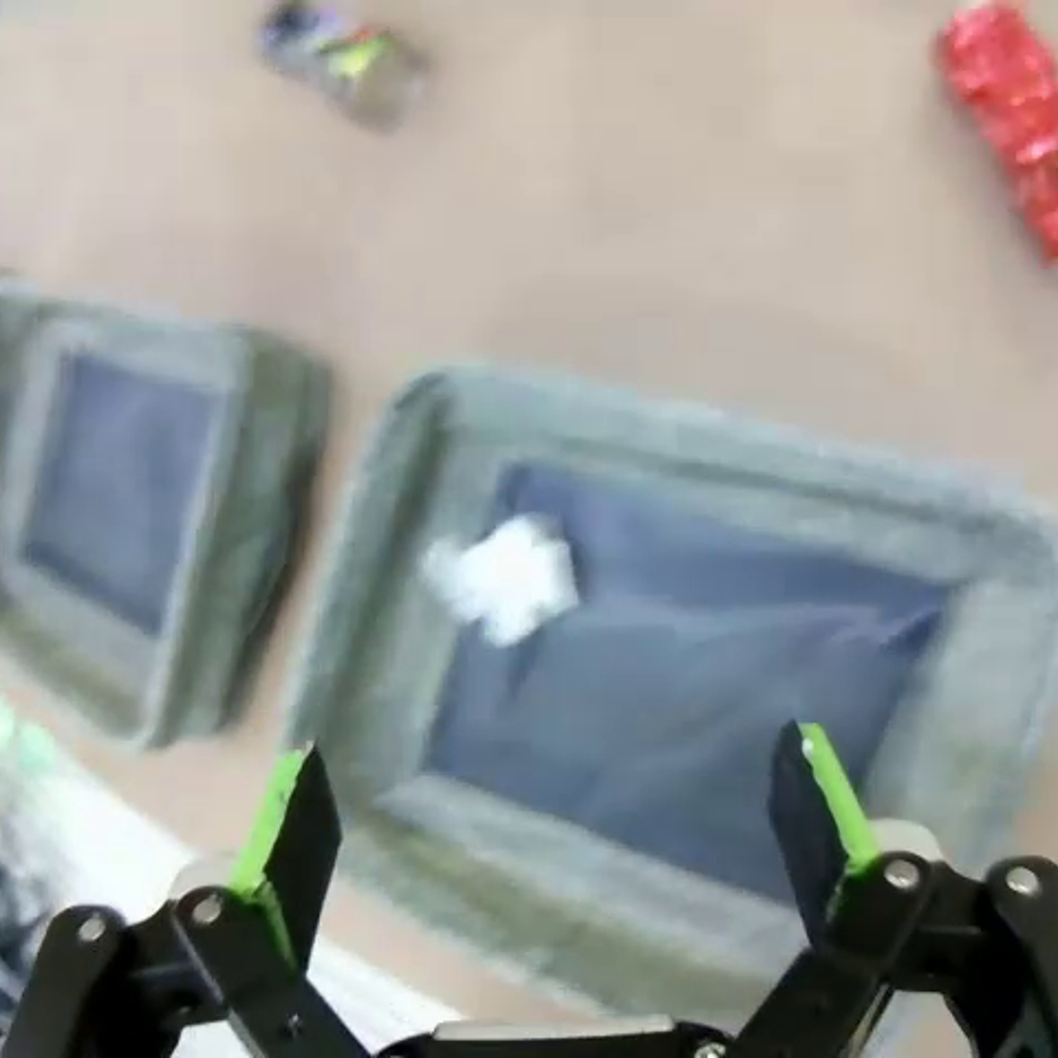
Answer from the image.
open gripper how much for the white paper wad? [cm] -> 5 cm
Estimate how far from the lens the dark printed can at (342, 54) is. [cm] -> 37 cm
